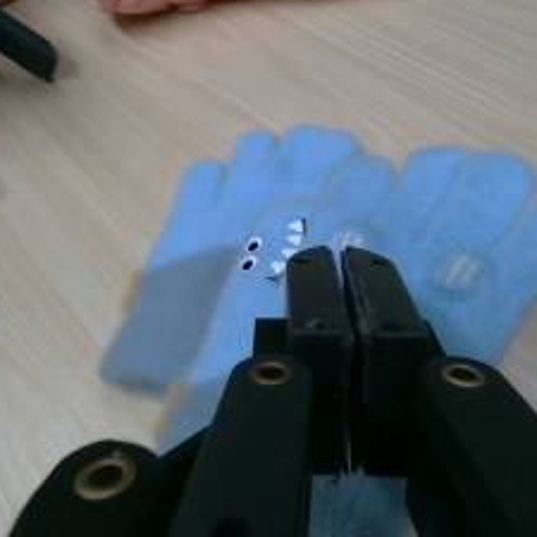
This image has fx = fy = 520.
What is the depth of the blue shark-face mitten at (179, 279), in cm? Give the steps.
True size ≈ 13.5 cm
Edges: (103, 375), (301, 127)
Size in the image = √((301 - 103)² + (375 - 127)²) = 317 px
Depth = focal length · true size / size in the image = 520 · 13.5 / 317 = 22.1 cm
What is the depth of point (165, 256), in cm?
20.7
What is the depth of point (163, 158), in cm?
24.5
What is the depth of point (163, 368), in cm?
18.2
